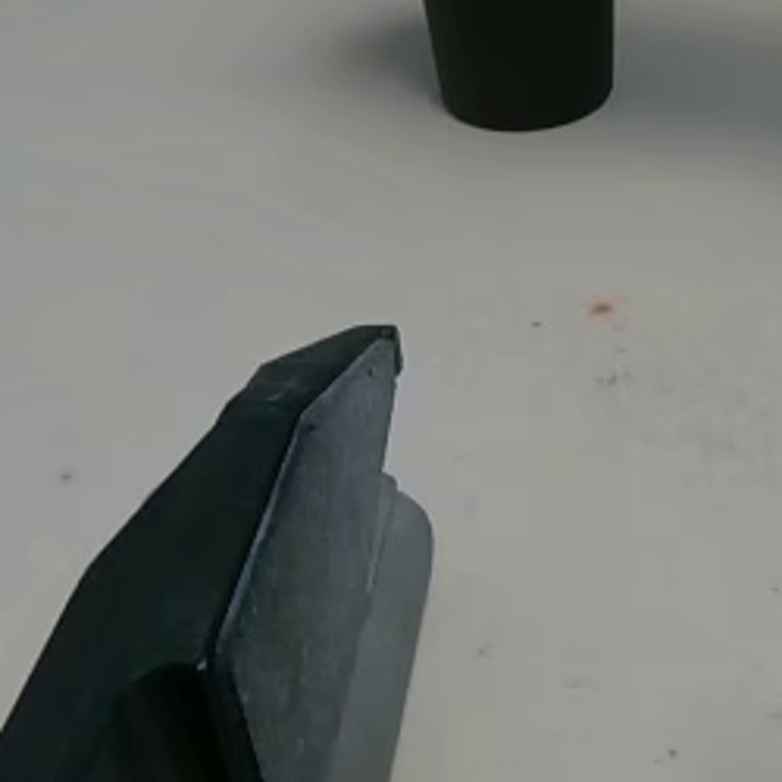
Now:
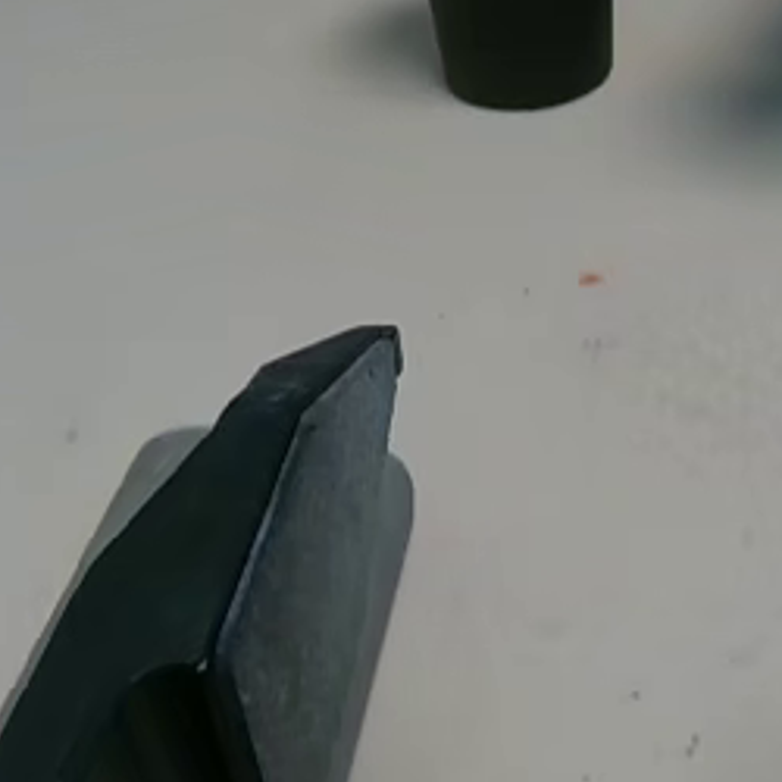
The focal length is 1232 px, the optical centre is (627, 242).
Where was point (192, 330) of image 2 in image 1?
[189, 359]
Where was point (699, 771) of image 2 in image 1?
out of view
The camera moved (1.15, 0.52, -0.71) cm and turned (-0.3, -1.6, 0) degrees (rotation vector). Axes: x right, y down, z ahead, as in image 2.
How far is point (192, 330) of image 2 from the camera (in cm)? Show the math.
Same point in image 1: (189, 359)
Lens distortion: small
Without the rotation = (189, 359) rotated by (0.3, 1.6, 0) degrees = (228, 351)
Parallax in x = 228 − 192 = 36 px
Pixels from centre = 228 − 627 = -399 px
Depth = (focal length × move right − pixels from centre × move ahead) / parallax = (1232 × 1.15 − (-399) × (-0.71)) / 36 = (1416.8 − 283.29) / 36 = 1133.51 / 36 = 31.5 cm
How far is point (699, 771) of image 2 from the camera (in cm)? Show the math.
Same point in image 1: out of view, so can't triangulate
Estimated depth ≈ 20.5 cm
